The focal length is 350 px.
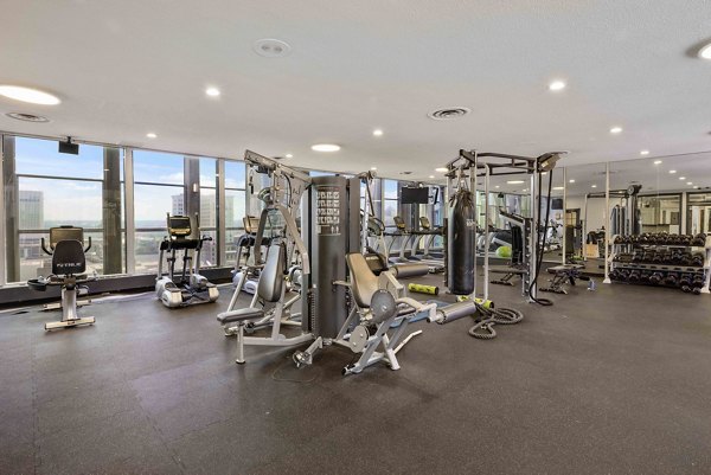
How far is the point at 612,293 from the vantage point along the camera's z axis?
6250 millimetres

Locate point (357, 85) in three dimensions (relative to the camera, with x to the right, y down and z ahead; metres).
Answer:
(0.02, -1.43, 3.34)

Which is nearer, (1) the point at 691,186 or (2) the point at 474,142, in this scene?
(2) the point at 474,142

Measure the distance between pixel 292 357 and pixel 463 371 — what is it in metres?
1.54

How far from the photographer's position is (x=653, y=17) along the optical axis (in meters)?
2.17

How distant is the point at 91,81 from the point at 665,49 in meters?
4.74

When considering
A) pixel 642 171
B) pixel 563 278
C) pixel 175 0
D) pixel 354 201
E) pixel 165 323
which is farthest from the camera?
pixel 642 171

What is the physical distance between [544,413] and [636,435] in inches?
18.8

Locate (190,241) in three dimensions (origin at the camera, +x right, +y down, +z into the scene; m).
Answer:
(-2.67, 0.06, 5.70)

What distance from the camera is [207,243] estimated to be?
7.40 meters

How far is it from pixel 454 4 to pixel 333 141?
377 centimetres

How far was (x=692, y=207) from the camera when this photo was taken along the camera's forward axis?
854cm

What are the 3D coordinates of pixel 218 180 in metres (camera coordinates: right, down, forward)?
(-2.88, -1.20, 7.41)

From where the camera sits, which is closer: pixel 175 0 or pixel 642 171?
pixel 175 0

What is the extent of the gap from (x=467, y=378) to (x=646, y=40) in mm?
2772

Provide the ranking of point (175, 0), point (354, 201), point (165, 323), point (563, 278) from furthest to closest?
point (563, 278) > point (165, 323) > point (354, 201) > point (175, 0)

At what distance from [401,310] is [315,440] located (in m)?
1.07

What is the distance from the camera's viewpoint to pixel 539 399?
2.48 m

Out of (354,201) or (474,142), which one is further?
(474,142)

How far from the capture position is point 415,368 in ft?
9.90

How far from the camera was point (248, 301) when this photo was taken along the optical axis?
5602 millimetres

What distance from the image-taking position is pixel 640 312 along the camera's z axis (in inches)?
192

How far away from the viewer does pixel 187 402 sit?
2473 mm
